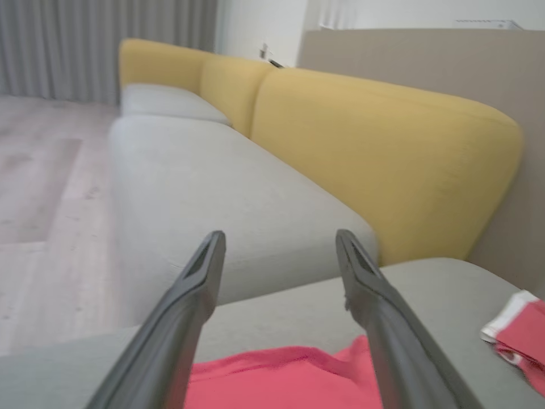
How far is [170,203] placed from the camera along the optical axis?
0.59 meters

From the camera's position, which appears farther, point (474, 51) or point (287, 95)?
point (287, 95)

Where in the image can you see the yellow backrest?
(386,147)

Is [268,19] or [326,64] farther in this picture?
[268,19]

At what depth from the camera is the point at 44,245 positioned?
901mm

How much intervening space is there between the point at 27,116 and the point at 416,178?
105.62 inches

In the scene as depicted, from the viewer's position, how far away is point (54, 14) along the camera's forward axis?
2461 mm

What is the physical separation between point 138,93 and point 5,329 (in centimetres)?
154.9

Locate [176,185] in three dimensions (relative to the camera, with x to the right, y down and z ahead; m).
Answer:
(-0.226, -0.045, 0.662)

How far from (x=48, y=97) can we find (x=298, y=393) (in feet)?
11.49

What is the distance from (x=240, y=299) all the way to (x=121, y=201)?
0.44 meters

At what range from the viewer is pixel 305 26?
5.224 feet

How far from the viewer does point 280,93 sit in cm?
125.6

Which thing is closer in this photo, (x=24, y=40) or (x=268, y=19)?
(x=268, y=19)

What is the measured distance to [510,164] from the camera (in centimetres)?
67.3

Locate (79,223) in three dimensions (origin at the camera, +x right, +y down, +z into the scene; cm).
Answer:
(-72.6, 7.2, 104.2)

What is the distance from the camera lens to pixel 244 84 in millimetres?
1566

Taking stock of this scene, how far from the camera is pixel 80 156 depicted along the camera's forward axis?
1.59 m
